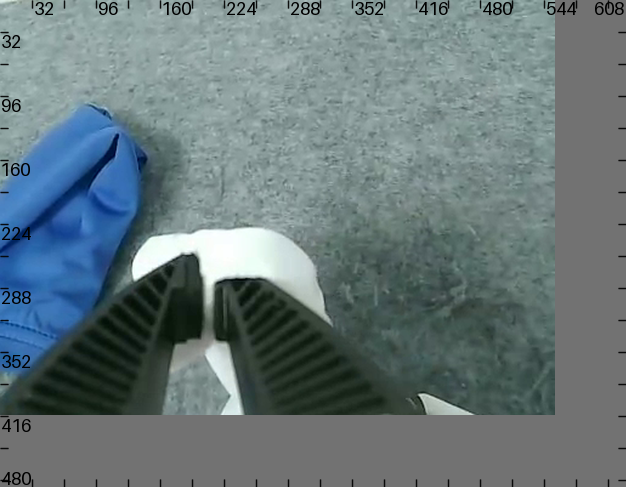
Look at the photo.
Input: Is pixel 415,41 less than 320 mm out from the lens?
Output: no
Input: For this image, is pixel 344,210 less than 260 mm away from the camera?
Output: no
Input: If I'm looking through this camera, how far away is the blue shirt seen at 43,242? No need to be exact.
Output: 317 mm
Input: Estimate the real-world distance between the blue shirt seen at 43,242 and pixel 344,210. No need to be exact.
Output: 185 mm
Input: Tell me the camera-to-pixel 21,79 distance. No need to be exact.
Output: 438 mm
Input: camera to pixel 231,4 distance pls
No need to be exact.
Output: 449 mm
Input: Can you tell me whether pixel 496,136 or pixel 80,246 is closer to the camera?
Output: pixel 80,246
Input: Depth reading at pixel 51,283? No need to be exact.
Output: 300 mm
